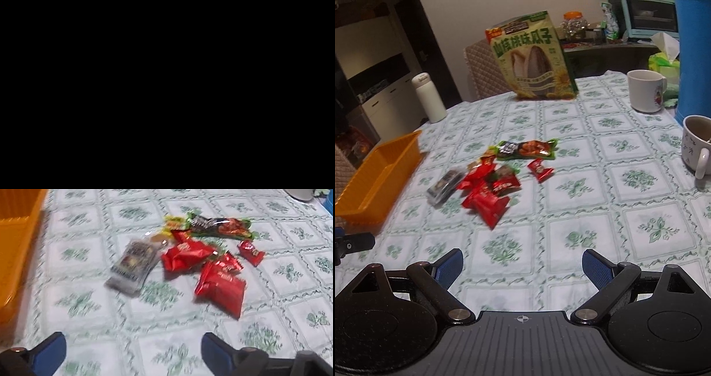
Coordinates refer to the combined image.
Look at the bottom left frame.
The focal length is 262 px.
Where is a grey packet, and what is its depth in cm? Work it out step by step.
Location: (133, 266)
Endpoints: (121, 256), (149, 273)
Apparent size = √((149 − 121)² + (273 − 256)²) = 33 px
Physical size ≈ 4.1 cm
Distance = focal length × physical size / apparent size = 262 × 4.1 / 33 = 32.6 cm
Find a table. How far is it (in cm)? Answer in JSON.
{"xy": [300, 268], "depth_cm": 35.0}
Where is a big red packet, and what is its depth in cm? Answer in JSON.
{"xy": [221, 285], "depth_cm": 28.9}
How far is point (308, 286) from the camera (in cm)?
32.3
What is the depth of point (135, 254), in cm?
33.3
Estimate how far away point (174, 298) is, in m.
0.311
